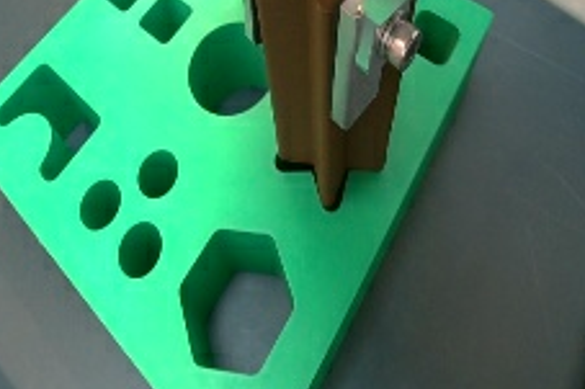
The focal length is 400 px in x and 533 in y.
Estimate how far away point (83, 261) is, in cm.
19.7
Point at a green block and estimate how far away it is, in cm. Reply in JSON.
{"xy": [117, 140], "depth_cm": 22.3}
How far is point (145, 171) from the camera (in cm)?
21.9
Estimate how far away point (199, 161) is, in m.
0.21
